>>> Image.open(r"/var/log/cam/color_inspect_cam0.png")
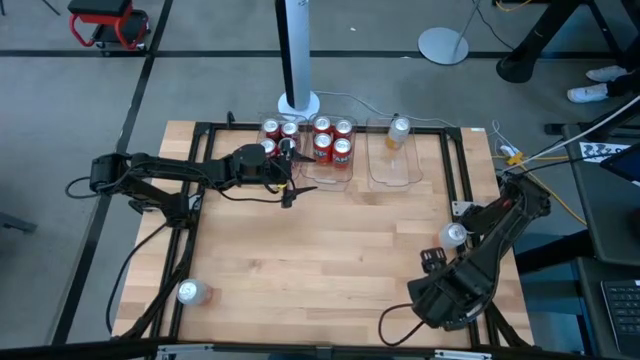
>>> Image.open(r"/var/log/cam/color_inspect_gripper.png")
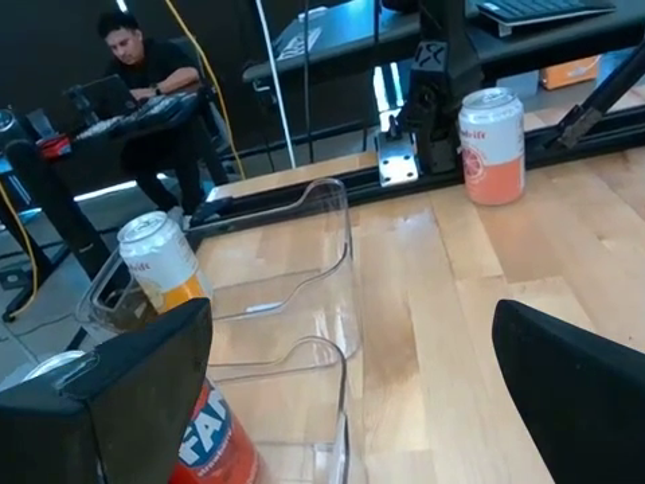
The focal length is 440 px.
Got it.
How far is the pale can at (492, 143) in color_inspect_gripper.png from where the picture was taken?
466 mm.
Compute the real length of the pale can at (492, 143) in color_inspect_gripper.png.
130 mm.
